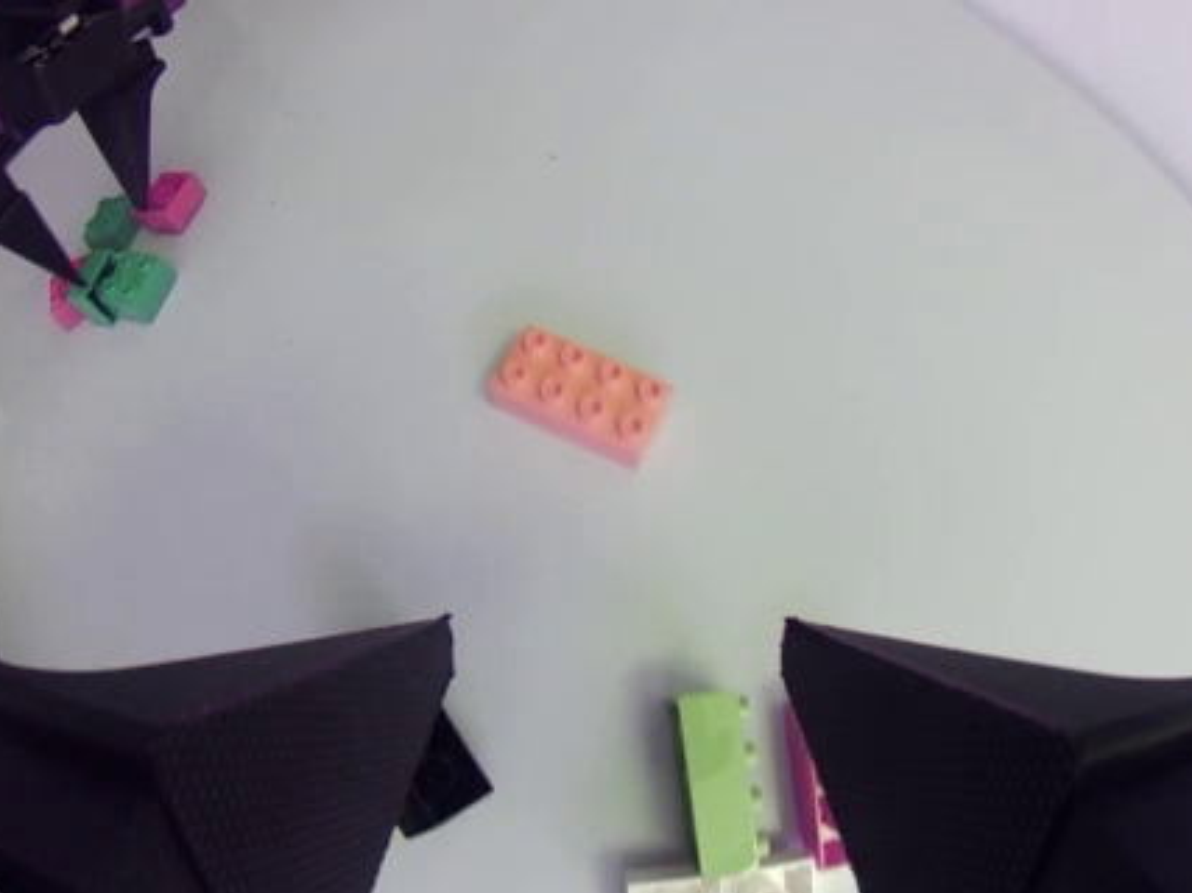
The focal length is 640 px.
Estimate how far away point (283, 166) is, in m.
0.294
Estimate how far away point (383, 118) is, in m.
0.308
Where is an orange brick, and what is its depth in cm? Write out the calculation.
Position in the image: (598, 403)
Edges: (505, 360), (658, 428)
Span in pixels = √((658 − 505)² + (428 − 360)²) = 167 px
Real span ≈ 6.2 cm
Distance = focal length × real span / span in pixels = 640 × 6.2 / 167 = 23.8 cm
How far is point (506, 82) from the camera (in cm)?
32.1
